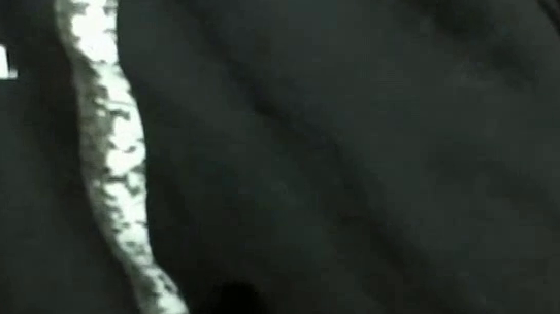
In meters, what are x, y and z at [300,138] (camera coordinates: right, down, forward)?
(0.004, -0.003, 0.145)

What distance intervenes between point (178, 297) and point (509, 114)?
7.2 cm

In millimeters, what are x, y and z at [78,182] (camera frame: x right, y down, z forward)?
(-39, 5, 149)

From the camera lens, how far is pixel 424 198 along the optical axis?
0.459 feet

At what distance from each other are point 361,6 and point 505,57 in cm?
2.9

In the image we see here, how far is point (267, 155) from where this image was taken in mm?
146

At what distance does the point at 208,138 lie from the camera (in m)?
0.148

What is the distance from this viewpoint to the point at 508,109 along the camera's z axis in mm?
141

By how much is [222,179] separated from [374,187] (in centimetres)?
2.9

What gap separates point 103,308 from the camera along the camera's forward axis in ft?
0.471

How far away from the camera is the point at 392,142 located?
0.142 m

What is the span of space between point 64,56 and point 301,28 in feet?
0.154

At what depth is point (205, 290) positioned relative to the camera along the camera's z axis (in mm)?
148

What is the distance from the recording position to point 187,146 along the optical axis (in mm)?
148

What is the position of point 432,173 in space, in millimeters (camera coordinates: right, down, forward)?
(29, 3, 140)

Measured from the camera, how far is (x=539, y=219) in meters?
0.139

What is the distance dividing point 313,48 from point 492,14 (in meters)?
0.034

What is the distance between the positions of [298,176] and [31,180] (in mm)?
51
